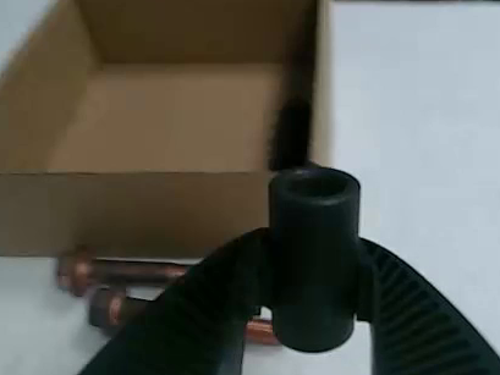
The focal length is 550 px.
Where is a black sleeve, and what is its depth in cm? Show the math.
Position in the image: (312, 242)
Opposite edges: (316, 166), (316, 352)
Apparent size = 352 - 166 = 186 px
Actual size ~ 4.1 cm
Depth = focal length * actual size / apparent size = 550 * 4.1 / 186 = 12.1 cm
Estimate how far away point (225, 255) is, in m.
0.118
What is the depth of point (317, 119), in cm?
20.1
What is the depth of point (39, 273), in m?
0.228
